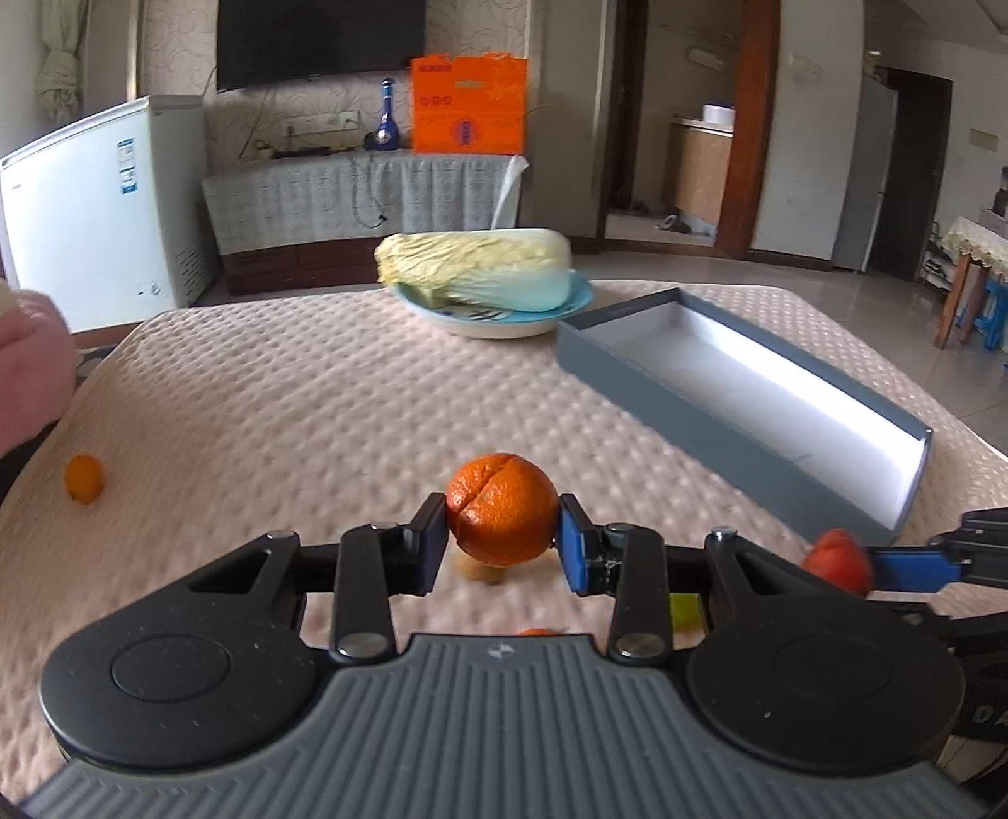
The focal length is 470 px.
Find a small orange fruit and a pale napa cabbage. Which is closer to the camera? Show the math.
Small orange fruit: pixel (502, 501), depth ≈ 14.0 cm
Pale napa cabbage: pixel (495, 268), depth ≈ 43.5 cm
Compare the depths: 14.0 < 43.5
Answer: small orange fruit
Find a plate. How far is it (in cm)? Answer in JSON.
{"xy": [477, 328], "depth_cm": 41.1}
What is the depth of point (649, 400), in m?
0.326
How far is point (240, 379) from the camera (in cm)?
36.0
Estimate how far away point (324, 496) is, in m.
0.263
